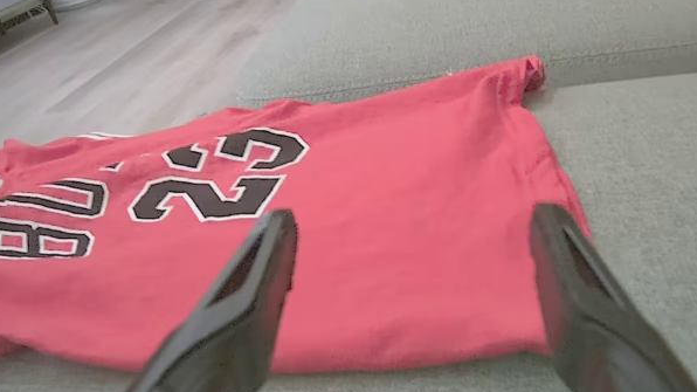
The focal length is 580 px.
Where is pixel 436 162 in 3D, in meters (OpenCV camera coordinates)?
(0.043, -0.017, 0.280)

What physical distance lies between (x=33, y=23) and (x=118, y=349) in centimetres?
330.0

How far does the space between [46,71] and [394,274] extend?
2274 millimetres

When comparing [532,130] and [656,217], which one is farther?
[532,130]

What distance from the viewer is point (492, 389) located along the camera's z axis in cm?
17.4

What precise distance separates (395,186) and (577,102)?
0.140 metres

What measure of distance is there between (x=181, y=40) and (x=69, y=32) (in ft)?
2.692

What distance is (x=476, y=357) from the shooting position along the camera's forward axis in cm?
18.4

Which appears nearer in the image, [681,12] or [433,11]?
[681,12]

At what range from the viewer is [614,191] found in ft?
0.786

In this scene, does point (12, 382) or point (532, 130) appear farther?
point (532, 130)

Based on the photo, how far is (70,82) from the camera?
78.19 inches

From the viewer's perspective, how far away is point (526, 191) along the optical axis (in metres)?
0.245

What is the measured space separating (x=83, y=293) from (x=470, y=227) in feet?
0.542

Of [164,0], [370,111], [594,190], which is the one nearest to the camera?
[594,190]

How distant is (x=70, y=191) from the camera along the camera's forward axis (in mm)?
333

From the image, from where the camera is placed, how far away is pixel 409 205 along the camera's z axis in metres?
0.256

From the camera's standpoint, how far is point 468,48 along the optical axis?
1.737ft

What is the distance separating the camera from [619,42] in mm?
489

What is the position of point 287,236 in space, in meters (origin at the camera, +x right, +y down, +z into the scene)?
(-0.011, 0.007, 0.104)

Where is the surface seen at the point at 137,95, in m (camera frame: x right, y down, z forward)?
(-0.602, -0.290, 1.713)

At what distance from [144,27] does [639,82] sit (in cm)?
241.2

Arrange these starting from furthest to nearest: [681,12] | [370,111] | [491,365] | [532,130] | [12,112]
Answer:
1. [12,112]
2. [681,12]
3. [370,111]
4. [532,130]
5. [491,365]
